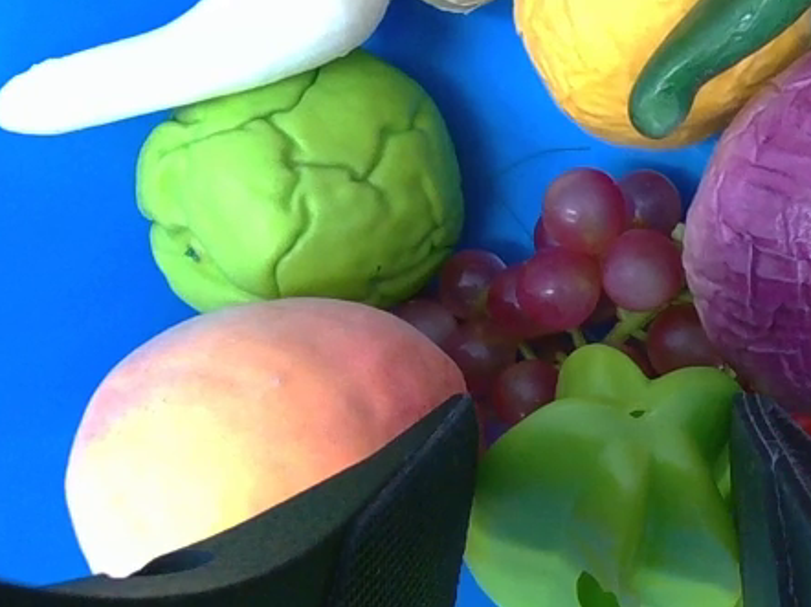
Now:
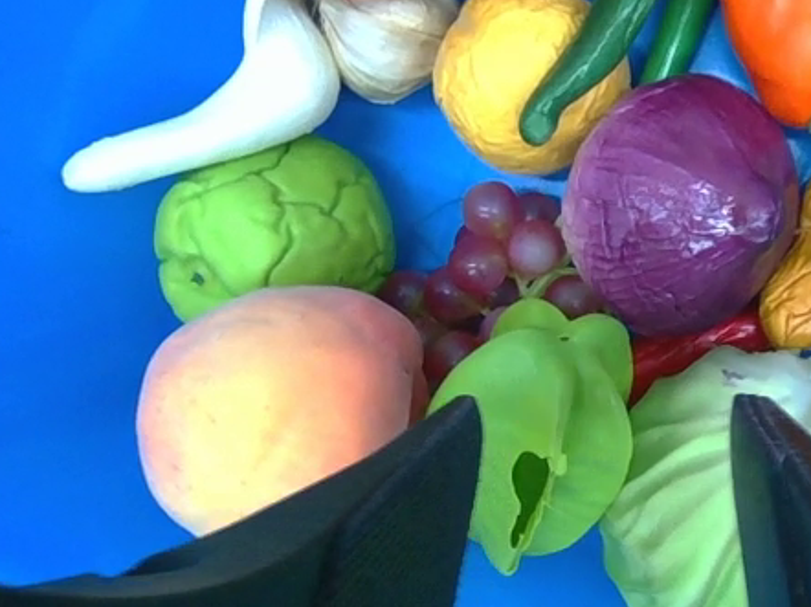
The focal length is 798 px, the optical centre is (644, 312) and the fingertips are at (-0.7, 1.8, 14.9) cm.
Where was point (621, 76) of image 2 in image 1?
[802, 23]
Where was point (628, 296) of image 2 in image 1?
[772, 376]
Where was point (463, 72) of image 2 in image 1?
[553, 0]
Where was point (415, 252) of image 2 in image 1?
[492, 216]
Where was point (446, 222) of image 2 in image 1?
[535, 181]
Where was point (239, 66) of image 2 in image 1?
out of view
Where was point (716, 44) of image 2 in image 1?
out of view
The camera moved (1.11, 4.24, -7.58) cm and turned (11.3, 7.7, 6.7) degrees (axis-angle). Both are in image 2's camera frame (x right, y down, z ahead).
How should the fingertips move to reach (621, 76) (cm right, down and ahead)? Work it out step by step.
Match in image 1: (802, 23)
Lens distortion: small
With the camera's turn undone = (802, 23) rotated by (-11.3, -7.7, -6.7) degrees = (664, 185)
Parallax in y = 185 - 76 = 109 px
Pixels from centre = 185 - 312 = -127 px
Depth = (focal length × move down - pixels from centre × move ahead) / parallax = (798 × 4.24 - (-127) × (-7.58)) / 109 = (3383.52 - 962.66) / 109 = 2420.86 / 109 = 22.2 cm
Right of the camera = (x - centre x) × depth / focal length = (621 - 644) × 22.2 / 798 = -0.6 cm
Down from the camera = (y - centre y) × depth / focal length = (76 - 312) × 22.2 / 798 = -6.6 cm
From the fingertips = (right, down, depth) - fingertips = (-0.6, -6.6, 22.2) - (-0.7, 1.8, 14.9) = (0.1, -8.4, 7.3) cm
Would closing now pinch that exact spot? no
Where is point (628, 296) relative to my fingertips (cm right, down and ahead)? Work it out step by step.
Match in image 1: (772, 376)
Lens distortion: small
With the camera's turn undone = (772, 376) rotated by (-11.3, -7.7, -6.7) degrees = (682, 527)
Parallax in y = 527 - 296 = 231 px
Pixels from centre = 527 - 312 = 215 px
Depth = (focal length × move down - pixels from centre × move ahead) / parallax = (798 × 4.24 - 215 × (-7.58)) / 231 = (3383.52 - (-1629.7)) / 231 = 5013.22 / 231 = 21.7 cm
Right of the camera = (x - centre x) × depth / focal length = (628 - 644) × 21.7 / 798 = -0.4 cm
Down from the camera = (y - centre y) × depth / focal length = (296 - 312) × 21.7 / 798 = -0.4 cm
From the fingertips = (right, down, depth) - fingertips = (-0.4, -0.4, 21.7) - (-0.7, 1.8, 14.9) = (0.3, -2.2, 6.8) cm
Would closing now pinch that exact spot? no
